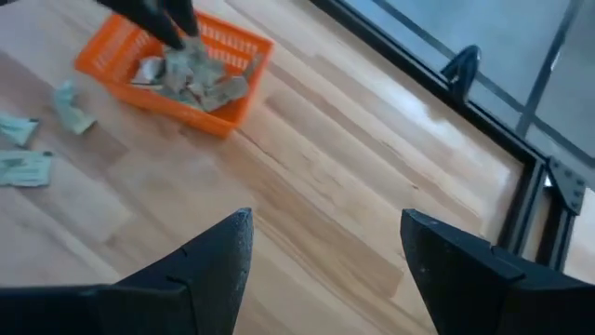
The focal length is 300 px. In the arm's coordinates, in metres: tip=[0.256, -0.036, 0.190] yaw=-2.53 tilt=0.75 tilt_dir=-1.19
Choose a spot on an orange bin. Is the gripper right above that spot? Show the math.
Orange bin: pixel (121, 45)
Spot straight below the gripper: (267, 260)
Offset right in the image ~ -0.161 m
Offset up in the image ~ 0.201 m
Image right, in the arm's axes = (cos(yaw), sin(yaw)) = (cos(-2.53), sin(-2.53)) = (-0.819, -0.574)
Image up, in the arm's axes = (-sin(yaw), cos(yaw)) = (0.574, -0.819)
Move = offset right * image right + offset up * image up = -0.161 * (-0.819, -0.574) + 0.201 * (0.574, -0.819) = (0.247, -0.072) m
New position = tip + move = (0.256, -0.036) + (0.247, -0.072) = (0.503, -0.108) m
Length of the move = sqrt(0.247**2 + (-0.072)**2) = 0.257 m
Lined up (within 0.02 m)? 0.257 >= 0.02, so no
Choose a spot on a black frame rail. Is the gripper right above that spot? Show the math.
Black frame rail: pixel (546, 177)
Spot straight below the gripper: (267, 260)
Offset right in the image ~ 0.367 m
Offset up in the image ~ 0.111 m
Image right, in the arm's axes = (cos(yaw), sin(yaw)) = (cos(-2.53), sin(-2.53)) = (-0.819, -0.574)
Image up, in the arm's axes = (-sin(yaw), cos(yaw)) = (0.574, -0.819)
Move = offset right * image right + offset up * image up = 0.367 * (-0.819, -0.574) + 0.111 * (0.574, -0.819) = (-0.237, -0.302) m
New position = tip + move = (0.256, -0.036) + (-0.237, -0.302) = (0.019, -0.338) m
Length of the move = sqrt((-0.237)**2 + (-0.302)**2) = 0.384 m
Lined up (within 0.02 m)? 0.384 >= 0.02, so no
